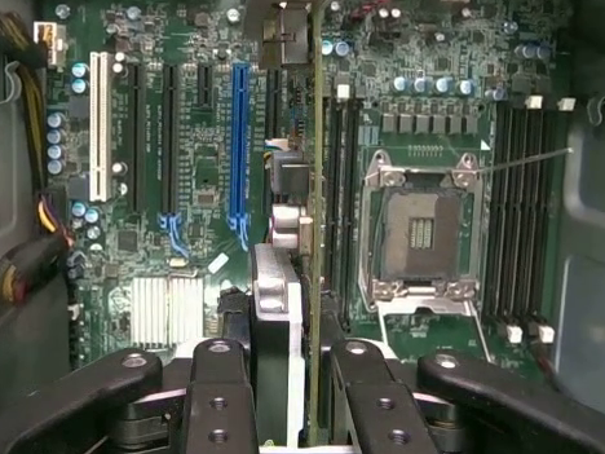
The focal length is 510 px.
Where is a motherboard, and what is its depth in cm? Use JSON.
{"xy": [172, 124], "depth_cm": 30.2}
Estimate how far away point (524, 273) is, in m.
0.320
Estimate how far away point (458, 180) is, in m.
0.312
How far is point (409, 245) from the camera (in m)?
0.317
